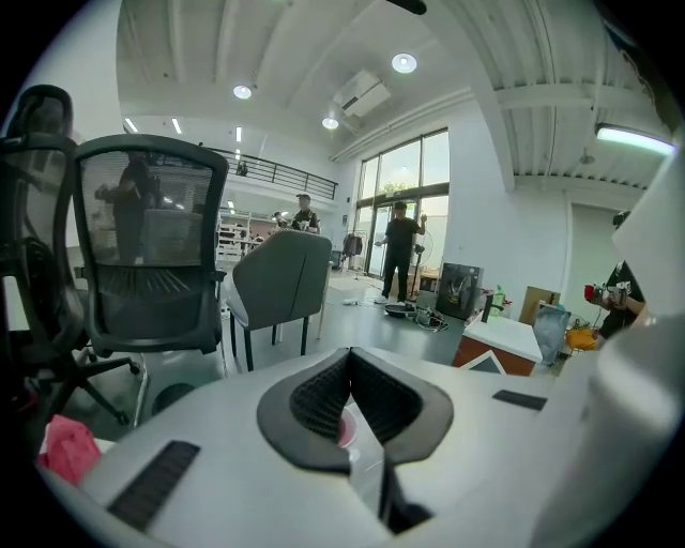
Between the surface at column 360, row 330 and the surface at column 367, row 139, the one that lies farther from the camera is the surface at column 367, row 139.
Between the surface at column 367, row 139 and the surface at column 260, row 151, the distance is 10.3 ft.
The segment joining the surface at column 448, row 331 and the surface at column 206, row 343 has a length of 7.4 ft.
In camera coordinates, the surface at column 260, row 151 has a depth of 12.1 ft.
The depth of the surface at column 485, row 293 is 7.1 ft.
